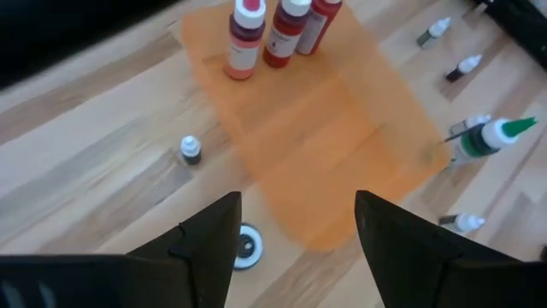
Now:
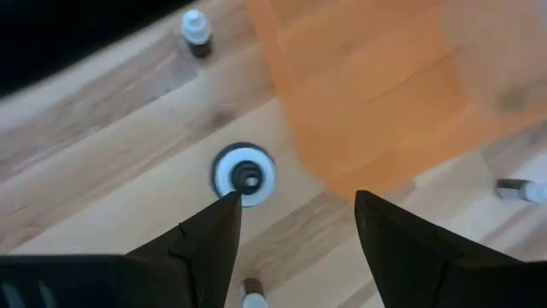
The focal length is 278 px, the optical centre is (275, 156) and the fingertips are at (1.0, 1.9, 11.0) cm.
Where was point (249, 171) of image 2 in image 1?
[244, 240]
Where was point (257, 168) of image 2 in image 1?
[249, 238]
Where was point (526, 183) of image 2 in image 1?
[456, 217]
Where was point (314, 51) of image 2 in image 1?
[277, 144]
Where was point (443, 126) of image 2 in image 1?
[385, 183]
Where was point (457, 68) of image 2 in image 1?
[384, 139]
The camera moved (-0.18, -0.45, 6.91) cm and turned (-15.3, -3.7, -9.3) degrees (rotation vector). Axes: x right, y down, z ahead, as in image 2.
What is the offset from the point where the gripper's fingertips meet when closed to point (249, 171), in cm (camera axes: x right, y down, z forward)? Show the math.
Same point in image 1: (244, 240)
Lens distortion: small
With the camera's turn undone = (244, 240) rotated by (15.3, 3.7, 9.3) degrees = (256, 159)
Shift in y = 159 − 171 = -12 px
Pixels from centre = 159 − 156 = 3 px
Depth = (focal length × move down − pixels from centre × move ahead) ÷ shift = (278 × (-0.45) − 3 × 6.91) ÷ (-12) = (-125.1 − 20.73) ÷ (-12) = -145.83 ÷ (-12) = 12.2 cm
Right of the camera = (x − centre x) × depth ÷ focal length = (249 − 275) × 12.2 ÷ 278 = -1.1 cm
Down from the camera = (y − centre y) × depth ÷ focal length = (171 − 156) × 12.2 ÷ 278 = 0.7 cm
Offset = (right, down, depth) − fingertips = (-1.1, 0.7, 12.2) − (1.0, 1.9, 11.0) = (-2.1, -1.2, 1.2) cm
Between the fingers? no
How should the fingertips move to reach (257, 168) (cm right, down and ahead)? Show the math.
Same point in image 1: (249, 238)
Lens distortion: small, but the shift is too small to rely on once the turn is undone
Estimated depth ≈ 12.8 cm
Right of the camera = (x − centre x) × depth ÷ focal length = (257 − 275) × 12.8 ÷ 278 = -0.8 cm
Down from the camera = (y − centre y) × depth ÷ focal length = (168 − 156) × 12.8 ÷ 278 = 0.6 cm
Offset = (right, down, depth) − fingertips = (-0.8, 0.6, 12.8) − (1.0, 1.9, 11.0) = (-1.8, -1.3, 1.8) cm
Between the fingers? no
